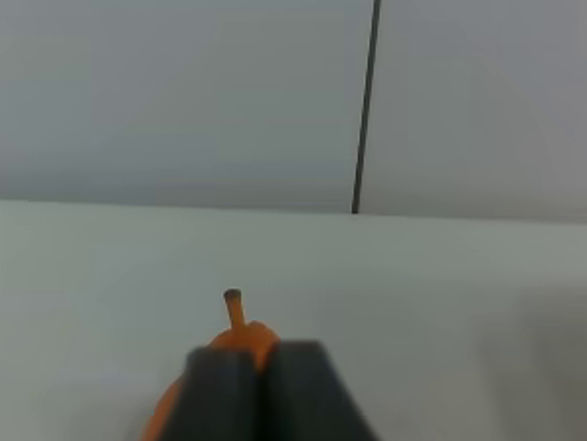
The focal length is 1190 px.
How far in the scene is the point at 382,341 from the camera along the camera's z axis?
574 millimetres

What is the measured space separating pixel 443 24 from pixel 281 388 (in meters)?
0.57

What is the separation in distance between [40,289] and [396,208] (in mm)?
232

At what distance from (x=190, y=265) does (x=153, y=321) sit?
0.190 ft

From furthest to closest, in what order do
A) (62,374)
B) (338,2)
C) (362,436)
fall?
(338,2)
(62,374)
(362,436)

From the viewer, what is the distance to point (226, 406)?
10.6 centimetres

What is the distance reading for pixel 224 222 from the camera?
0.67 m

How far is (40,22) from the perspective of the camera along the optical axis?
0.65 meters

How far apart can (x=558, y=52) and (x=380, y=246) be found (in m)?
0.15

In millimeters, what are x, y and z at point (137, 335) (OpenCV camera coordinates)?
(-73, 54, 562)

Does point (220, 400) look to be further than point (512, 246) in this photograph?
No

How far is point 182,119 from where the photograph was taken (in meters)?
0.69

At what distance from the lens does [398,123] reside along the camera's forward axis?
2.280 ft

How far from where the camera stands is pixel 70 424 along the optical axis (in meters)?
0.50

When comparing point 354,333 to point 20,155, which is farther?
point 20,155

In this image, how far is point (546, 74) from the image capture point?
26.91 inches

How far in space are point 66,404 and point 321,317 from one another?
0.451ft

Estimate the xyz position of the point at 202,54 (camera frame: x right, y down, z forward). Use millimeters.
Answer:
(-51, -93, 667)

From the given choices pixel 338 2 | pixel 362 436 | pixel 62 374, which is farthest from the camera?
pixel 338 2

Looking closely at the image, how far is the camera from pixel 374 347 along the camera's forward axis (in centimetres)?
56.8

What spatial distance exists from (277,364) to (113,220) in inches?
21.87

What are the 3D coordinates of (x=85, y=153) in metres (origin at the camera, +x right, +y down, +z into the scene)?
(-0.121, -0.039, 0.696)

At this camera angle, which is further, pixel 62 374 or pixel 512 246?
pixel 512 246
